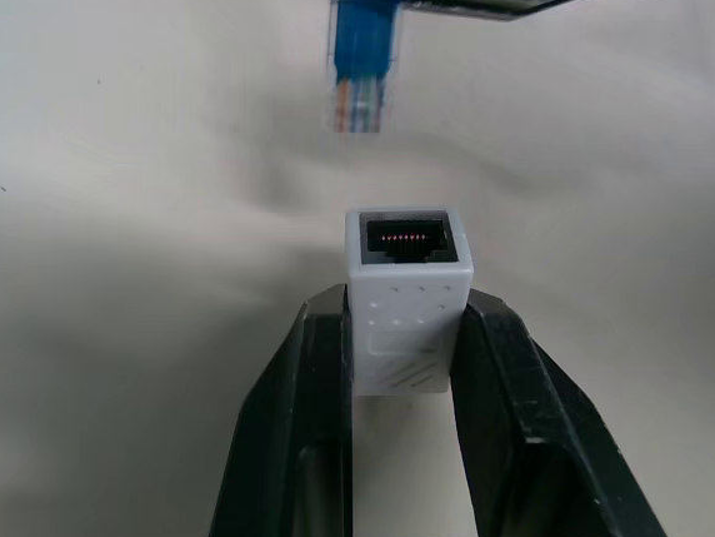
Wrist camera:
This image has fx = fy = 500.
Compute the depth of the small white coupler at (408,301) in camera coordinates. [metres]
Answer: 0.083 m from the camera.
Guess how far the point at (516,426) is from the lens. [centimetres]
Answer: I'd say 6.2 cm.
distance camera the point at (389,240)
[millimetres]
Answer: 88 mm, roughly.
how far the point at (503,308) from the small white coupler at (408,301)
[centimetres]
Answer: About 1.6 cm apart.
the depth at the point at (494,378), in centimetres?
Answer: It's about 6.9 cm away.
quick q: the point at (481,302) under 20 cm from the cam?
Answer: Yes.
